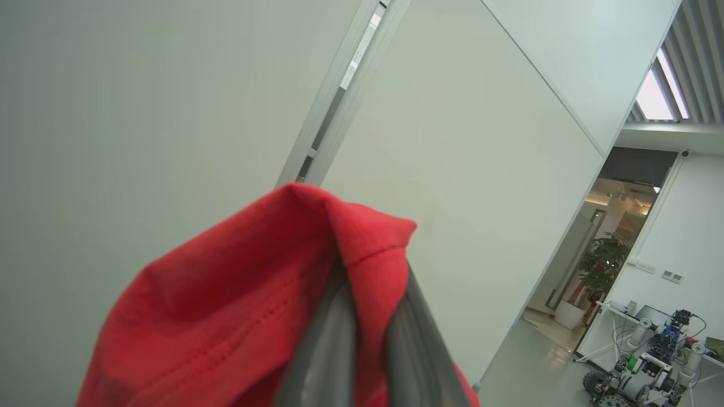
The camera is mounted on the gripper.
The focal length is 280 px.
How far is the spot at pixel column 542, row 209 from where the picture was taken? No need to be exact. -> 37 in.
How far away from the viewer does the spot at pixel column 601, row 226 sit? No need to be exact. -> 153 in.
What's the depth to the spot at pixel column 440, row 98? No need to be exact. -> 25 in.
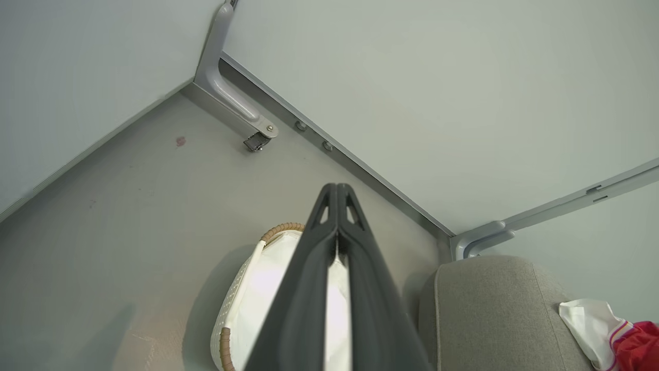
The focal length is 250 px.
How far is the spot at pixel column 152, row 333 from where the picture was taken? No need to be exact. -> 14 in.
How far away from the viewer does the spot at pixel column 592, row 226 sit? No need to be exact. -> 28 in.
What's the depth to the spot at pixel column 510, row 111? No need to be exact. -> 22 in.
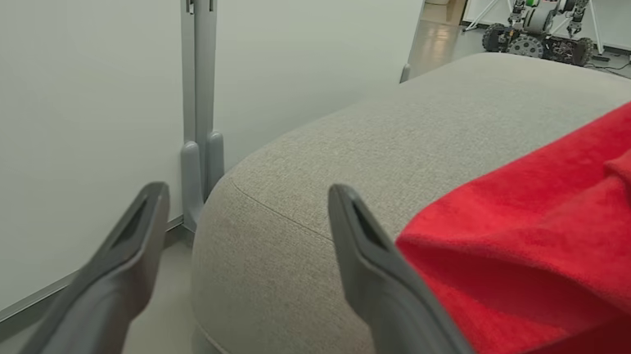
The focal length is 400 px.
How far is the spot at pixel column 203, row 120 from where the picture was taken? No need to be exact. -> 28 in.
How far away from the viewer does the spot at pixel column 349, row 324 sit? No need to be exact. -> 14 in.
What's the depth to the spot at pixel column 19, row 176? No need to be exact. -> 18 in.
